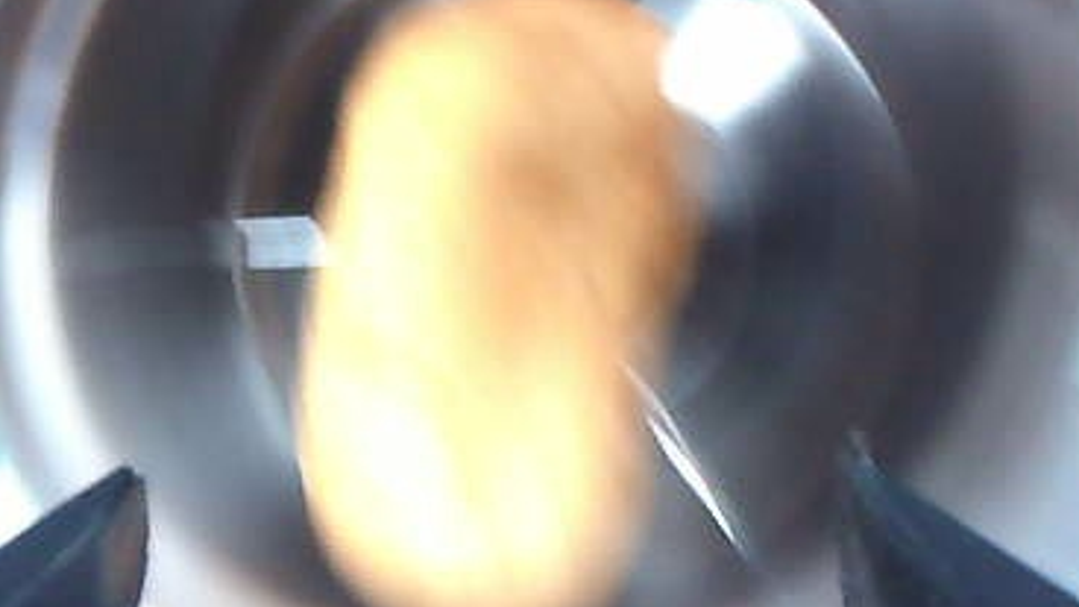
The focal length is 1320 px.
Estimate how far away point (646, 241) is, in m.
0.174
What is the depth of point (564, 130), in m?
0.174
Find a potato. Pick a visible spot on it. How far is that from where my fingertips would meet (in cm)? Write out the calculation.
Where the fingertips would meet: pixel (500, 509), depth ≈ 12.3 cm
Potato: pixel (508, 218), depth ≈ 17.2 cm
Ahead = object depth - fingertip depth = 17.2 - 12.3 = 4.9 cm
Right of the fingertips ≈ 0.1 cm
Down from the fingertips ≈ -2.6 cm
Straight-line distance = √(ahead² + right² + down²) = √(4.9² + 0.1² + (-2.6)²) = 5.5 cm
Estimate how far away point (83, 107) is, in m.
0.178
